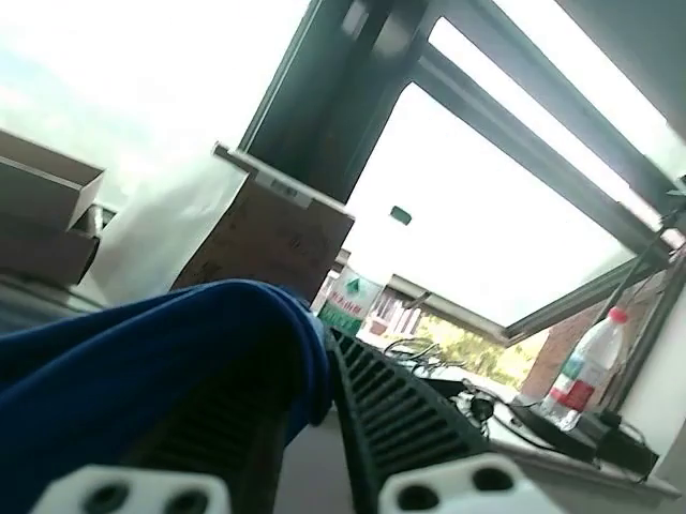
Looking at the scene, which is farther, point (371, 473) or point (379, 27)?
point (379, 27)

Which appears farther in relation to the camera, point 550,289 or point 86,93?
point 550,289

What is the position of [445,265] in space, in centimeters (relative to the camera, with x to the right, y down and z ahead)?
(27.6, 3.9, 124.8)

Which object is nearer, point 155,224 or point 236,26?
point 155,224

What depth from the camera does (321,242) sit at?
24.89 inches

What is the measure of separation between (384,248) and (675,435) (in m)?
0.900

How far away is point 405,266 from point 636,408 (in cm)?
66.4

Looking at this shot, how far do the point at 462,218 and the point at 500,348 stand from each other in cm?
53.4

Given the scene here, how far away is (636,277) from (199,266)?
3.680ft

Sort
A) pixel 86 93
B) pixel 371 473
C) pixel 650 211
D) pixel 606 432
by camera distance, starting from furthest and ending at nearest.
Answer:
pixel 650 211, pixel 606 432, pixel 86 93, pixel 371 473

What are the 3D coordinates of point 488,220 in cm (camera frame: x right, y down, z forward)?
(35.0, -6.9, 113.4)

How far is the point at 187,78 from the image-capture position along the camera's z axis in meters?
0.757

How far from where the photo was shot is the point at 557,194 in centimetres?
105.4

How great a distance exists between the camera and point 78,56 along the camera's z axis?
2.304 feet

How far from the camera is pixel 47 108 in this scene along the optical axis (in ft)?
2.313

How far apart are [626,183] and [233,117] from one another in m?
0.845

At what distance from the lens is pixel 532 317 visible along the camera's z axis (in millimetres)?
1465

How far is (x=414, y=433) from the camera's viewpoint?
9.0 cm

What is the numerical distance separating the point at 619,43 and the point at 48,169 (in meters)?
0.871

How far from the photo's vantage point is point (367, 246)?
74.0 cm

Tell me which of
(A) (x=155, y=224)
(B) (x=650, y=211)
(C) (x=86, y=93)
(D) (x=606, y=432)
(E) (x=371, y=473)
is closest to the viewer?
(E) (x=371, y=473)

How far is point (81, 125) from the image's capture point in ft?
2.381

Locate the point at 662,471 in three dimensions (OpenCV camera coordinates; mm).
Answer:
(734, 502, 1093)
